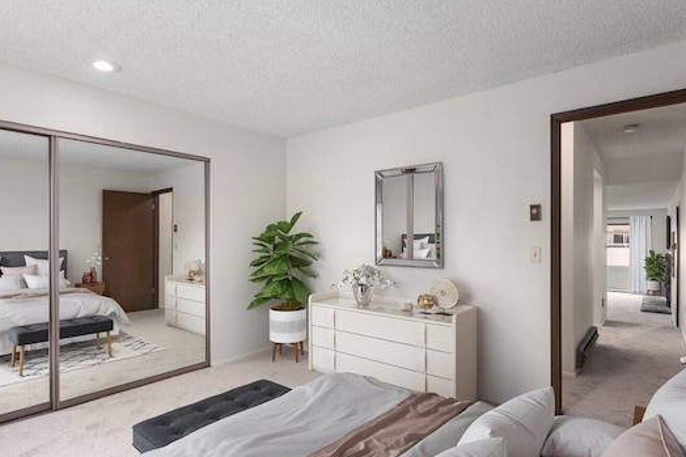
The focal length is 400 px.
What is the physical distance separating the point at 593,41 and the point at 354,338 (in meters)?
2.82

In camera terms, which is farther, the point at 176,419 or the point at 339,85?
the point at 339,85

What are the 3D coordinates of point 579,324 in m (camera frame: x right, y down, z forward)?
(2.56, 1.04, 4.30)

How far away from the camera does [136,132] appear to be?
11.6 feet

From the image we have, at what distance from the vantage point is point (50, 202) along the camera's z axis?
3.09 meters

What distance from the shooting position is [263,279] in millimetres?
4437

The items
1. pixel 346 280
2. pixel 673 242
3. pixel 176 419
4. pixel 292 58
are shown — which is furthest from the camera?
pixel 673 242

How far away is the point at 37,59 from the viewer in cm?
278

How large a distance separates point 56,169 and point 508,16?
10.9ft

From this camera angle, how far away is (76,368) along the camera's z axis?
10.5 ft

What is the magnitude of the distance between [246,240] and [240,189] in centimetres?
57

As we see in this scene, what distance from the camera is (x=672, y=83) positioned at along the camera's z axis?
8.47 feet

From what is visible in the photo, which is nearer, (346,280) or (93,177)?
(93,177)

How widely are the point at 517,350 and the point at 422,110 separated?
223cm

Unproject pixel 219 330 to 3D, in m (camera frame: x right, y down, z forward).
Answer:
(-1.31, 1.09, 4.20)

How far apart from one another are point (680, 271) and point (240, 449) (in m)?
6.83

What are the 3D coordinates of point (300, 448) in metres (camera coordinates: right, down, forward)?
(-0.15, 0.80, 1.42)

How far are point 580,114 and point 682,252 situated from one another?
12.9 ft

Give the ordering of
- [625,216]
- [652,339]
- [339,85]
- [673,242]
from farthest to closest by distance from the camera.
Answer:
[625,216] > [673,242] > [652,339] > [339,85]

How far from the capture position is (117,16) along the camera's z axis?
226 cm

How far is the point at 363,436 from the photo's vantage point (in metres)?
1.51

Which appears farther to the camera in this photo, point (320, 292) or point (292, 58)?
point (320, 292)

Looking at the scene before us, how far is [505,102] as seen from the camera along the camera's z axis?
3228 mm
